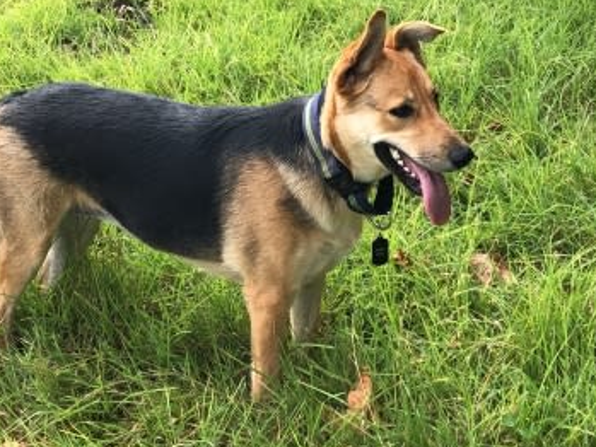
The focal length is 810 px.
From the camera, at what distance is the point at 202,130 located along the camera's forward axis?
2929mm

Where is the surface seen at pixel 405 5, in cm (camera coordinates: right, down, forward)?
(66, -133, 491)

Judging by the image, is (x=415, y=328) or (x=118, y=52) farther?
(x=118, y=52)

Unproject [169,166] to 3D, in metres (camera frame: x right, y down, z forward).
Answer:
(-0.46, -0.20, 2.88)

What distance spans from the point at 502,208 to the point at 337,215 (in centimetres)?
104

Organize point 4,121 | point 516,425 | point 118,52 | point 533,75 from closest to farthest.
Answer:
point 516,425 < point 4,121 < point 533,75 < point 118,52

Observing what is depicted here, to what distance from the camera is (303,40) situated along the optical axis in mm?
4776

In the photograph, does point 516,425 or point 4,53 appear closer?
point 516,425

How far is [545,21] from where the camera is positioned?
454 cm

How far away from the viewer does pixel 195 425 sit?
2.80 m

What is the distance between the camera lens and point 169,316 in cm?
321

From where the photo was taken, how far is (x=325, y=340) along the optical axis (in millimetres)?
3107

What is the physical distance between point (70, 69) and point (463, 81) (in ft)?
7.30

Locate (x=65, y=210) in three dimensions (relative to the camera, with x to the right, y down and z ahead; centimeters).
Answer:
(-89, -5, 309)

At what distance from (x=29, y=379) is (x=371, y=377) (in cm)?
123

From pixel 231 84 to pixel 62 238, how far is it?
58.4 inches

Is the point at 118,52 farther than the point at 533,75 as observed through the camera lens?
Yes

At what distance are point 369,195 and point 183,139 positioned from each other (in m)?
0.71

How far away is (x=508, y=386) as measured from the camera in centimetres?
272

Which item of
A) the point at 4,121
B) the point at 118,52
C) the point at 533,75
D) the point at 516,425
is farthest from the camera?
the point at 118,52

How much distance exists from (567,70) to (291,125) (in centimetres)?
204

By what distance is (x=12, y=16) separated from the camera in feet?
17.8

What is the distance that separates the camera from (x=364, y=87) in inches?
98.5
